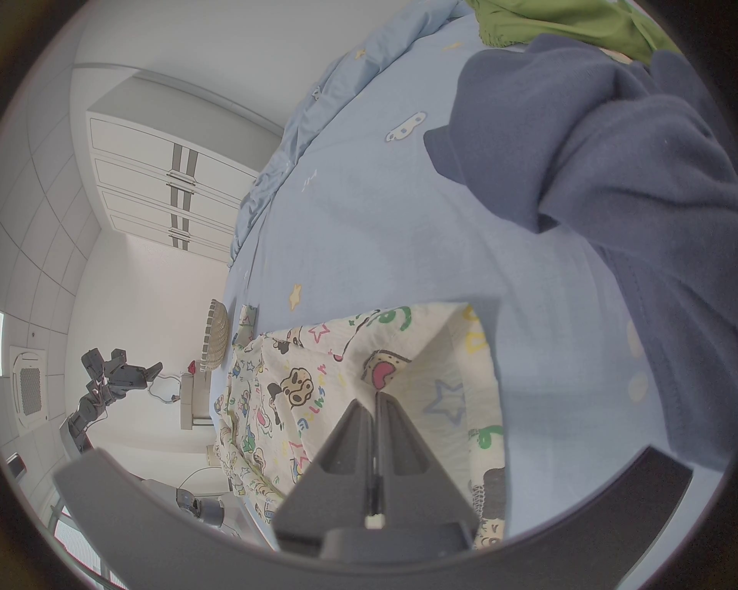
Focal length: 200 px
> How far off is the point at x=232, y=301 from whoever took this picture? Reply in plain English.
It's about 0.680 m away.
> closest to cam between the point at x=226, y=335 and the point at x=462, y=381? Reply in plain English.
The closer one is the point at x=462, y=381.
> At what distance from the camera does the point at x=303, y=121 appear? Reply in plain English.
Depth: 0.435 m.
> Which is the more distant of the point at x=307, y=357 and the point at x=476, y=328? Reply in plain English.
I'd go with the point at x=307, y=357.
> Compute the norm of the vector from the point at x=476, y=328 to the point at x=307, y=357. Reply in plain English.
They're about 0.143 m apart.
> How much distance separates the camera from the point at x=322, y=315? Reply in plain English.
Estimated at 0.189 m.
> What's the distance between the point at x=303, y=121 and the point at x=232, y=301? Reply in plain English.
Roughly 0.662 m.
